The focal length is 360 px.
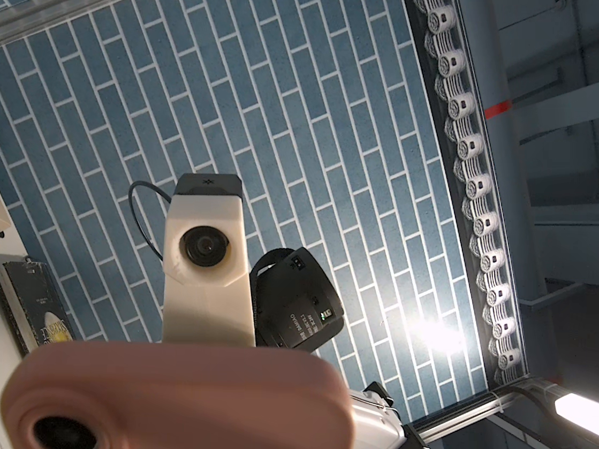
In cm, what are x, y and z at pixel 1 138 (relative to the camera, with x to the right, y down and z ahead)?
(-53.9, -15.3, 57.6)

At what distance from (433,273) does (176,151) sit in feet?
2.007

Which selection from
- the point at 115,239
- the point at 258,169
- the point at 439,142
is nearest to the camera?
the point at 115,239

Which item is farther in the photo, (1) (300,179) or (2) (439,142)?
(2) (439,142)

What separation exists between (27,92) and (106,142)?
15.7 cm

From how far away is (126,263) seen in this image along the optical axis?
65.1 cm

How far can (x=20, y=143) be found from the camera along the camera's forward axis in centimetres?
58.7

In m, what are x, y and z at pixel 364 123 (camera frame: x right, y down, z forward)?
(0.120, -0.185, 0.821)

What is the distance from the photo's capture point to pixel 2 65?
0.578m

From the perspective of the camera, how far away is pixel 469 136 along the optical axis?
89.0 cm

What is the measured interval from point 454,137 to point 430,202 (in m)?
0.131

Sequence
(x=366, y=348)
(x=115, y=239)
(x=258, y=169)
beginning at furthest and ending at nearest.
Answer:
(x=366, y=348) > (x=258, y=169) > (x=115, y=239)

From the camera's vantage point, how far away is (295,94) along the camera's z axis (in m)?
0.769

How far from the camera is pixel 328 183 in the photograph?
31.27 inches

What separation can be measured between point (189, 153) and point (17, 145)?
316 mm

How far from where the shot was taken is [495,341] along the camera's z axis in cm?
93.3

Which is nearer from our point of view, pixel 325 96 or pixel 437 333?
pixel 325 96

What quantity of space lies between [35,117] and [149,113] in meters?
0.207

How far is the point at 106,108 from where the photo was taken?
64.2cm

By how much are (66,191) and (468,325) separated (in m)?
0.920

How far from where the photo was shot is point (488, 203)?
0.911 meters

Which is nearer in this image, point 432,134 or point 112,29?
point 112,29

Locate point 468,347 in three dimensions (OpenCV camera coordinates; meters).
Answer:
(0.383, 0.276, 0.926)
